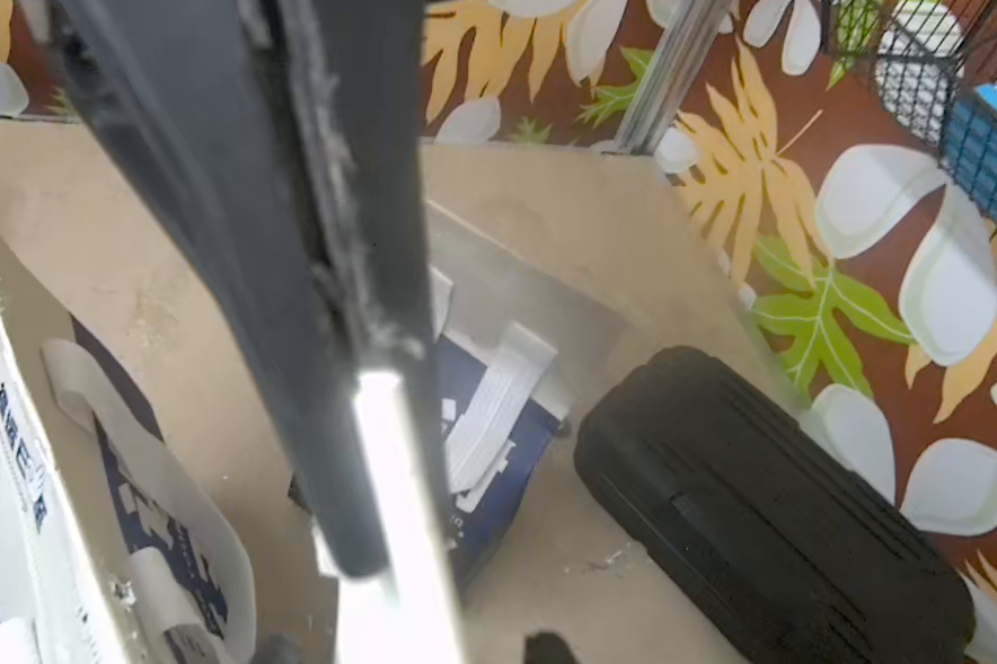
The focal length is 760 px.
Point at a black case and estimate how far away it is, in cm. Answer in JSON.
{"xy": [801, 561], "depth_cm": 47.4}
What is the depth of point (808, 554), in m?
0.48
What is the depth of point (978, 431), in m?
0.55
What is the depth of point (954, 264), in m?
0.57
